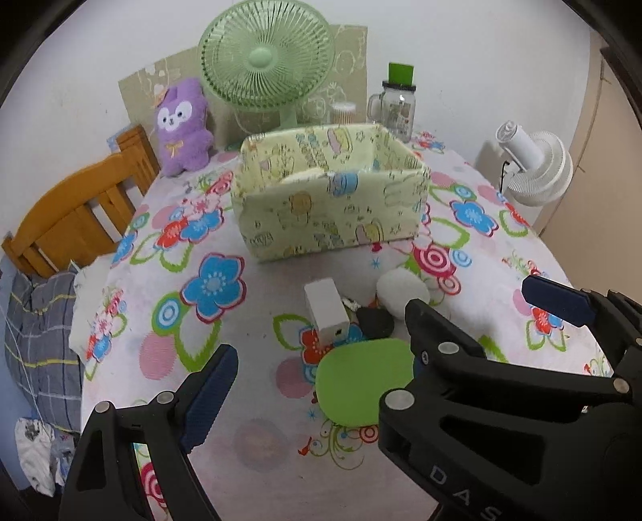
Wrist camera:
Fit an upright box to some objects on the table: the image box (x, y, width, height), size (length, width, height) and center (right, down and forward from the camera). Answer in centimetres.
white rectangular box: [304, 278, 45, 68]; [4.9, 2.7, 3.6]; [0.5, 4.9, 21.1] cm

